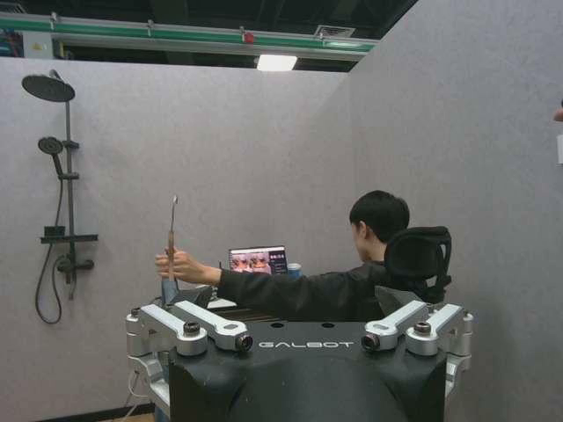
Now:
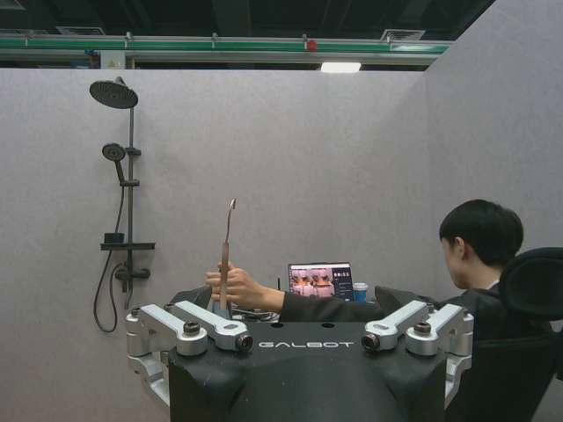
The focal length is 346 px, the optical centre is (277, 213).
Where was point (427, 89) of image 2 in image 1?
[350, 89]
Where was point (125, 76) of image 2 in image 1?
[59, 68]
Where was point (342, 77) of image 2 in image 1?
[276, 76]
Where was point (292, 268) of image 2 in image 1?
[232, 253]
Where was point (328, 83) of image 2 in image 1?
[263, 81]
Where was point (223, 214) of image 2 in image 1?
[165, 205]
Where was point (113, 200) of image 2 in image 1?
[51, 192]
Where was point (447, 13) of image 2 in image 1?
[374, 12]
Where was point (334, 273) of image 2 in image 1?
[271, 256]
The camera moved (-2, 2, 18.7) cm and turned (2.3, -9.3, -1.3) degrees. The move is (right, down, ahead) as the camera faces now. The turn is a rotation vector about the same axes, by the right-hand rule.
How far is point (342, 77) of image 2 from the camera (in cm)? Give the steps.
Match in image 1: (276, 76)
Lens distortion: small
Corrected for the turn = (276, 76) rotated by (-2.3, 9.3, 1.3) degrees = (335, 91)
Parallax in y = 91 - 77 = 14 px
Pixels from centre = 91 - 213 = -122 px
Depth = (focal length * move down - pixels from centre * move ahead) / parallax = (346 * 2 - (-122) * 18.7) / 14 = (692 - (-2281.4)) / 14 = 2973.4 / 14 = 212.4 cm
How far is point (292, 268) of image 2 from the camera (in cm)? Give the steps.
Match in image 1: (232, 253)
Lens distortion: small
Corrected for the turn = (232, 253) rotated by (-2.3, 9.3, 1.3) degrees = (287, 266)
Parallax in x = 287 - 292 = -5 px, too small to triangulate
Depth by eye: about 190.1 cm
